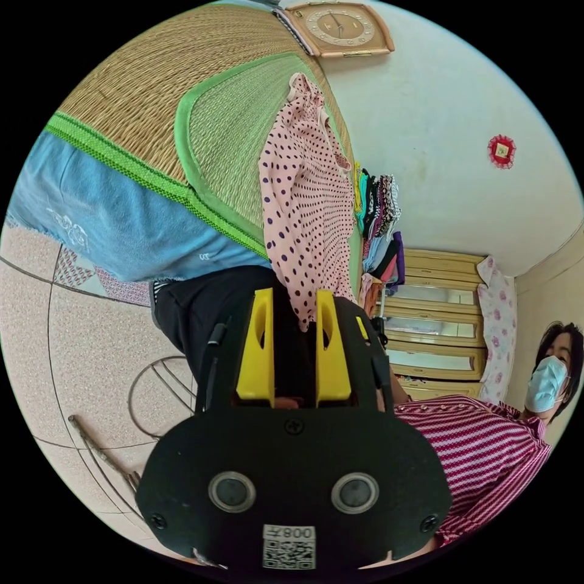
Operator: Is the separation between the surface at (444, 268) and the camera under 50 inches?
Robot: No
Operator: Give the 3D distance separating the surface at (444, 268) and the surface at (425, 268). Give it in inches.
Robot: 12.1 inches
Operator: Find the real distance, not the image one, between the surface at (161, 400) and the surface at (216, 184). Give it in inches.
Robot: 37.0 inches
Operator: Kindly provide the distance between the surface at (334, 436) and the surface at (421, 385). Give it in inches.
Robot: 92.7 inches
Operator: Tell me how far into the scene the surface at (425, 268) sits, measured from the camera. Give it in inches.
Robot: 72.4 inches
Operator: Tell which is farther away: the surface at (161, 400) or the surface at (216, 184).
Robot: The surface at (161, 400)
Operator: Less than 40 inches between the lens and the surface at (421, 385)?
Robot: No
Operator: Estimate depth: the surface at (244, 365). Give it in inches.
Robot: 2.8 inches
